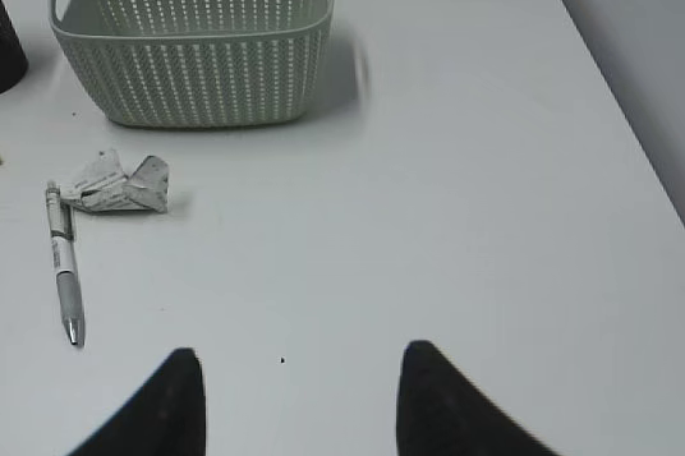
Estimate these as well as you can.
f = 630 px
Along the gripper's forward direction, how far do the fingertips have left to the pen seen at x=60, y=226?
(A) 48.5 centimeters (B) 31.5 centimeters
(B)

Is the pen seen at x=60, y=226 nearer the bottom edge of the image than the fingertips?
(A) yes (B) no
(B)

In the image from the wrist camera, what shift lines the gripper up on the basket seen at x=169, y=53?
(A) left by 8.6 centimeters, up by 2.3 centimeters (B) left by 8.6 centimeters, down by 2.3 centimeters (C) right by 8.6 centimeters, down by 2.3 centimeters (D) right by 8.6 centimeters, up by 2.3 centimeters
(A)

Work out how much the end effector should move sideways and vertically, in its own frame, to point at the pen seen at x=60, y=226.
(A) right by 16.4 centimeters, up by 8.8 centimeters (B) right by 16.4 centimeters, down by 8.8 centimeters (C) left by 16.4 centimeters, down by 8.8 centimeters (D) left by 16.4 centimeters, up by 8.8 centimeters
(C)

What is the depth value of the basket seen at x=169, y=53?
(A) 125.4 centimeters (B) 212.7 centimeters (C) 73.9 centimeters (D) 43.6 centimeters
(D)

